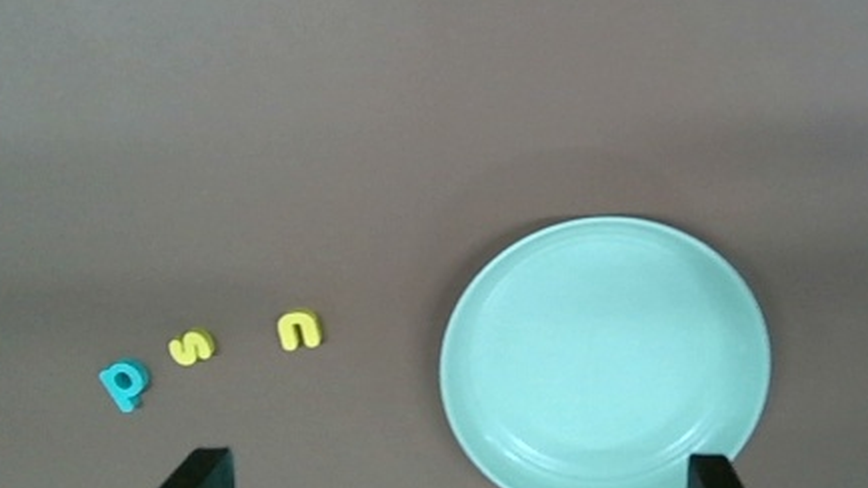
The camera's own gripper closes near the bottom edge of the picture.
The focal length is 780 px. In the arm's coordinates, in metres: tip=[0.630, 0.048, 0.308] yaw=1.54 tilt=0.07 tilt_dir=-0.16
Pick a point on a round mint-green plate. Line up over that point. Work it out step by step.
Round mint-green plate: pixel (605, 347)
Spot straight below the gripper: (500, 191)
Offset right in the image ~ 0.063 m
Offset up in the image ~ -0.099 m
Image right, in the arm's axes = (cos(yaw), sin(yaw)) = (cos(1.54), sin(1.54)) = (0.031, 1.000)
Image up, in the arm's axes = (-sin(yaw), cos(yaw)) = (-1.000, 0.031)
Move = offset right * image right + offset up * image up = 0.063 * (0.031, 1.000) + (-0.099) * (-1.000, 0.031) = (0.101, 0.060) m
Goal = tip + move = (0.630, 0.048) + (0.101, 0.060) = (0.731, 0.108) m
Length of the move = sqrt(0.101**2 + 0.060**2) = 0.117 m
Lined up already (within 0.02 m)? 0.117 >= 0.02, so no
